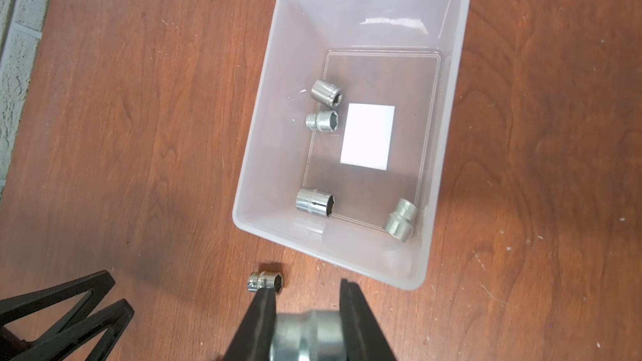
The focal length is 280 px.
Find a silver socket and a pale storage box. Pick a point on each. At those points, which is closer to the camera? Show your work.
Silver socket: pixel (307, 347), depth ≈ 6.9 cm
Pale storage box: pixel (261, 116), depth ≈ 17.8 cm
Compare the depths: 6.9 < 17.8
Answer: silver socket
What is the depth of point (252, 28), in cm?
28.7
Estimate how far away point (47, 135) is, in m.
0.44
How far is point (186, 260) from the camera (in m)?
0.28
